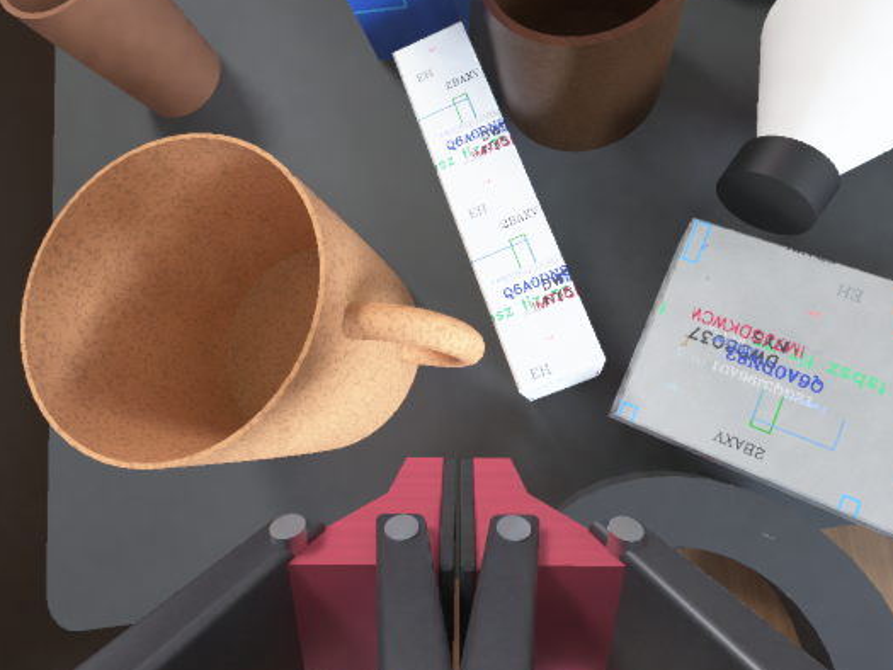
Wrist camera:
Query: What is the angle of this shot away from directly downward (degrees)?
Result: 17
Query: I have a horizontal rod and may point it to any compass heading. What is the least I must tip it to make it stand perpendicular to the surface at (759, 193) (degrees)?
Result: 0
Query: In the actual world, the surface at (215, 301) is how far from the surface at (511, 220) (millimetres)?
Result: 125
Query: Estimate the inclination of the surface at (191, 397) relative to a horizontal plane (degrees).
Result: 89
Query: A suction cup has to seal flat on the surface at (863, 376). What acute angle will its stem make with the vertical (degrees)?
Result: 0
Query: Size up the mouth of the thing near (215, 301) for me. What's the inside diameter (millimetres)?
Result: 84
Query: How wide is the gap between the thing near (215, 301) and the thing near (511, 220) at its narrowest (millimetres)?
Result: 5
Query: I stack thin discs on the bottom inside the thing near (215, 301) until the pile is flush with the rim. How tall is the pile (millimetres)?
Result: 81
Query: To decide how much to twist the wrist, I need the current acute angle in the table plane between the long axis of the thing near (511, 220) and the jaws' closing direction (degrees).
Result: 70
